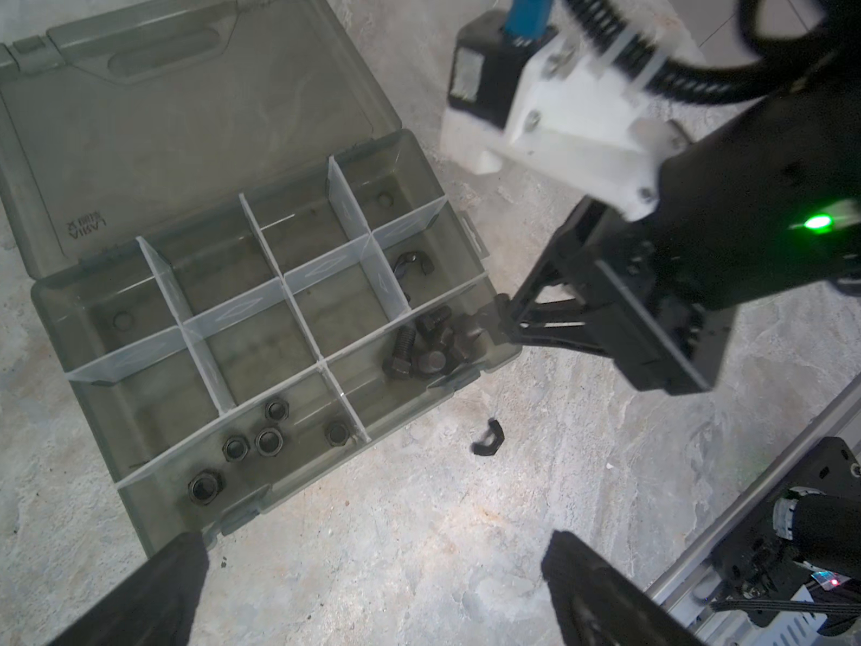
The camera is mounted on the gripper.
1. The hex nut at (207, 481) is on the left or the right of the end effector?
Left.
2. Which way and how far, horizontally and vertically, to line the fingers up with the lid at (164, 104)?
Left 0.184 m, then up 0.113 m.
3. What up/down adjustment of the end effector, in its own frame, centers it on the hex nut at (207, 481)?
Down 0.127 m.
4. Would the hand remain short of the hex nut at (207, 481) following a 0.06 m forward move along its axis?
Yes.
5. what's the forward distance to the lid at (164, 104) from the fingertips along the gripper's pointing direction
0.299 m.
